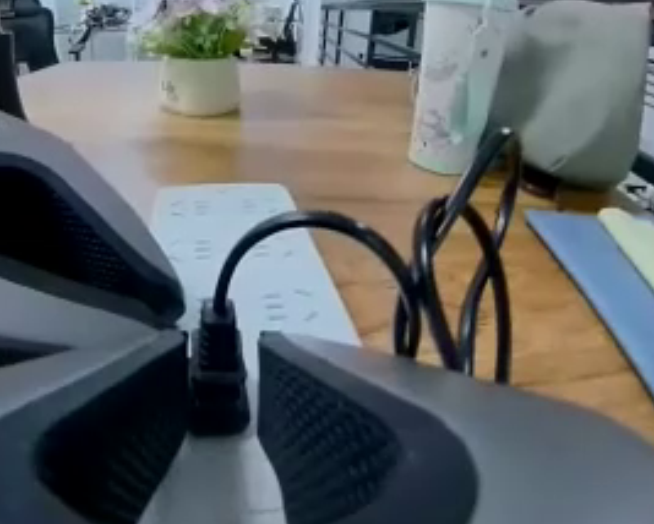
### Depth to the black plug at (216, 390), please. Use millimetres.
114 mm.

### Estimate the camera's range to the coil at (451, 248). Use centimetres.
Roughly 26.9 cm.

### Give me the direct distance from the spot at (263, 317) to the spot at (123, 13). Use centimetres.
That's roughly 342.2 cm.

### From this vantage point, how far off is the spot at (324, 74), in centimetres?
I'd estimate 74.8 cm.

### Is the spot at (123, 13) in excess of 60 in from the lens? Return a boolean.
true

